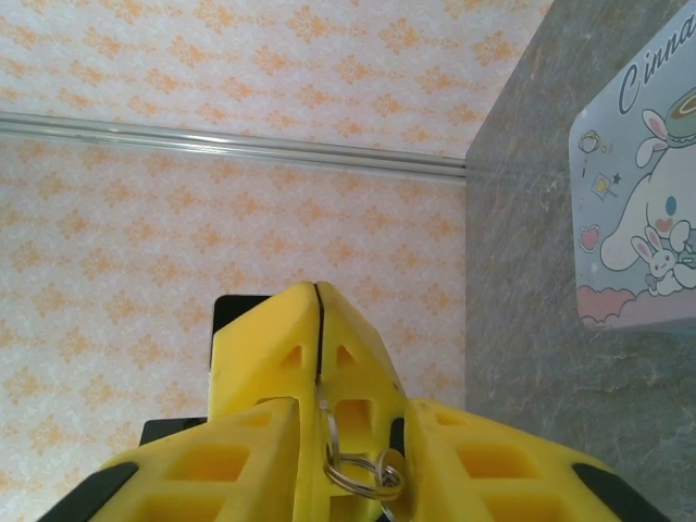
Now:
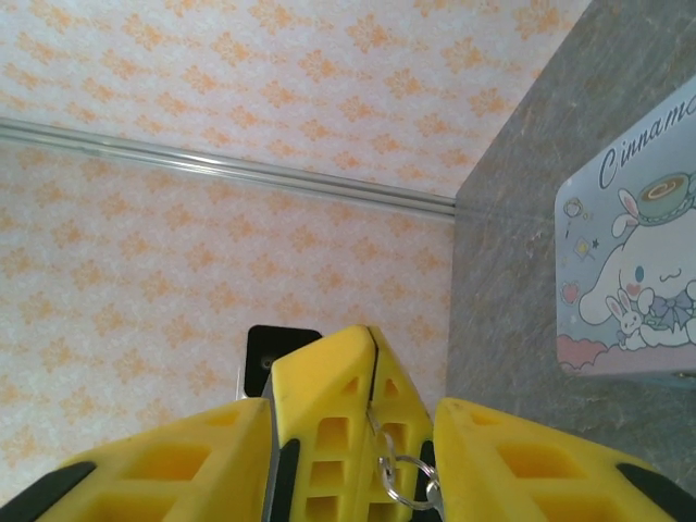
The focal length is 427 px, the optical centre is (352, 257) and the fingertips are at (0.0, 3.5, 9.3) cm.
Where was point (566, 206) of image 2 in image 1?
[581, 141]
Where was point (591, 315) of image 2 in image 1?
[614, 261]
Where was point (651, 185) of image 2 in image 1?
[683, 98]
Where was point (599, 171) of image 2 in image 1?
[619, 94]
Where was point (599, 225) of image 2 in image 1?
[621, 157]
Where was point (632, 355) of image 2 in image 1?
[665, 300]
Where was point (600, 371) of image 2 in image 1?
[628, 323]
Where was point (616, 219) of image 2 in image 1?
[640, 146]
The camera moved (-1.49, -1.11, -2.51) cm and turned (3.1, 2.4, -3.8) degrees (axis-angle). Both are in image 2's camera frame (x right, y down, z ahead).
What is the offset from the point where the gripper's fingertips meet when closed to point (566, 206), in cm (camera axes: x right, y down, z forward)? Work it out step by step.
Match in image 1: (581, 141)
Lens distortion: small
With the camera's turn undone = (581, 141) rotated by (-3.1, -2.4, 3.8) degrees = (562, 182)
Disparity in y = 182 − 206 = -24 px
Pixels from centre = 182 − 257 = -75 px
Depth = (focal length × move down − pixels from centre × move ahead) / disparity = (427 × (-1.11) − (-75) × (-2.51)) / (-24) = (-473.97 − 188.25) / (-24) = -662.22 / (-24) = 27.6 cm
Right of the camera = (x − centre x) × depth / focal length = (566 − 352) × 27.6 / 427 = 13.8 cm
Down from the camera = (y − centre y) × depth / focal length = (206 − 257) × 27.6 / 427 = -3.3 cm
Offset = (right, down, depth) − fingertips = (13.8, -3.3, 27.6) − (0.0, 3.5, 9.3) = (13.8, -6.8, 18.3) cm
Would closing now pinch that exact spot? no
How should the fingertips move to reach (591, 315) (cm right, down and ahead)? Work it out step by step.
Match in image 1: (614, 261)
Lens distortion: small
With the camera's turn undone = (614, 261) rotated by (-3.1, -2.4, 3.8) degrees = (589, 300)
Disparity in y = 300 − 315 = -15 px
Pixels from centre = 300 − 257 = 43 px
Depth = (focal length × move down − pixels from centre × move ahead) / disparity = (427 × (-1.11) − 43 × (-2.51)) / (-15) = (-473.97 − (-107.93)) / (-15) = -366.04 / (-15) = 24.4 cm
Right of the camera ≈ 13.8 cm
Down from the camera ≈ 3.4 cm
Offset = (right, down, depth) − fingertips = (13.8, 3.4, 24.4) − (0.0, 3.5, 9.3) = (13.8, -0.1, 15.1) cm
Would closing now pinch that exact spot? no
